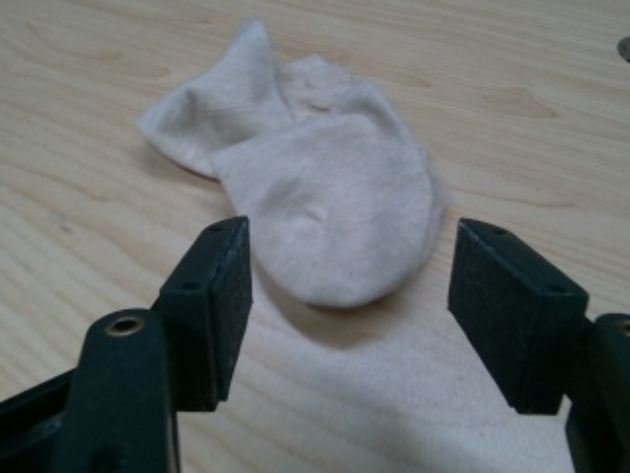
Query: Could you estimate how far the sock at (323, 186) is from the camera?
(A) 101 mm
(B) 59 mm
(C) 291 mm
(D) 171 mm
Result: D
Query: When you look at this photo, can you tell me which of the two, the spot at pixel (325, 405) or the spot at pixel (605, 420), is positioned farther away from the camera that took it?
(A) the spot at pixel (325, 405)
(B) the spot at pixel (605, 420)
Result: A
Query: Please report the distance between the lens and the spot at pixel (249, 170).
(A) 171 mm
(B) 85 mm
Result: A
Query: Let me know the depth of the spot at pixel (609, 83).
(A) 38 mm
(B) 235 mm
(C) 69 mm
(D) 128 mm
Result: B
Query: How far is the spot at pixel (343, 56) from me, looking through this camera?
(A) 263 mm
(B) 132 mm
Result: A
